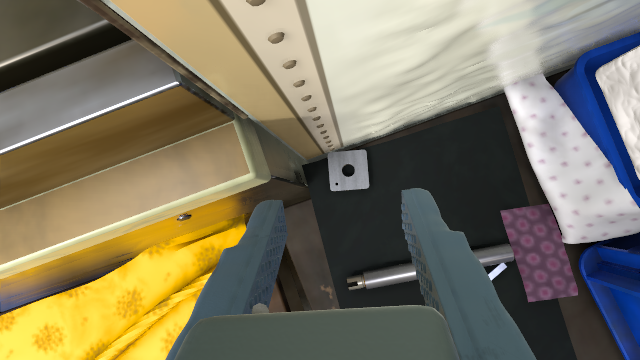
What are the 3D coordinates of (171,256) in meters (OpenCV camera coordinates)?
(-0.159, 0.082, 0.436)

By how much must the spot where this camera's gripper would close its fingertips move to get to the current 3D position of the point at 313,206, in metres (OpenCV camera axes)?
(-0.016, 0.012, 0.224)

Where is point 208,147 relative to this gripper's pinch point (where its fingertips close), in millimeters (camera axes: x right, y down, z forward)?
(-62, -29, 24)

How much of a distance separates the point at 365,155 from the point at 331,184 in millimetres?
42

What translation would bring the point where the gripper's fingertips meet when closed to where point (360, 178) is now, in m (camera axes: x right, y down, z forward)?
(0.029, -0.015, 0.215)

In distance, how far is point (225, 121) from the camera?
0.187 m

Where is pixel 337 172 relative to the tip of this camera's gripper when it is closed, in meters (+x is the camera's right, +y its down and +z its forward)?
(0.007, -0.021, 0.217)

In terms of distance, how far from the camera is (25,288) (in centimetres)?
40.9

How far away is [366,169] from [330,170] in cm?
3.4

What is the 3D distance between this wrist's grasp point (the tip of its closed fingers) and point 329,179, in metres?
0.218

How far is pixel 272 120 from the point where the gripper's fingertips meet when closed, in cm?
7.0

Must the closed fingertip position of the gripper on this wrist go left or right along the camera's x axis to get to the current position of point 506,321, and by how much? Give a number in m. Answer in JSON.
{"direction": "right", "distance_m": 0.031}

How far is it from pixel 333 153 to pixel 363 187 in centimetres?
4.3

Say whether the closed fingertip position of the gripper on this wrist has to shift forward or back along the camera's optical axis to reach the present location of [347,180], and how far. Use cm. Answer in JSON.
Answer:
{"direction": "forward", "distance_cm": 21.6}

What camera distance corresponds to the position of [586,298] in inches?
14.38

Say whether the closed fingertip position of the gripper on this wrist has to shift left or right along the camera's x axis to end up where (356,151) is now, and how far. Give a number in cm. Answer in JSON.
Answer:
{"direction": "right", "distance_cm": 2.5}

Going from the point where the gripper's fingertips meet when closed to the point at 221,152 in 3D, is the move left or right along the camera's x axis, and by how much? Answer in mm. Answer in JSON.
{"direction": "left", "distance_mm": 56}

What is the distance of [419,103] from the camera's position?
305 millimetres

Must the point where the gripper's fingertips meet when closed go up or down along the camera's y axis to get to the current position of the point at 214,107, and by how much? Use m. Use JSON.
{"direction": "up", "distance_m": 0.043}

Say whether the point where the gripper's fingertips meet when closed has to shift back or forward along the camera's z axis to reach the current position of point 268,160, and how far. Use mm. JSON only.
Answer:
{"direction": "forward", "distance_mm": 73}
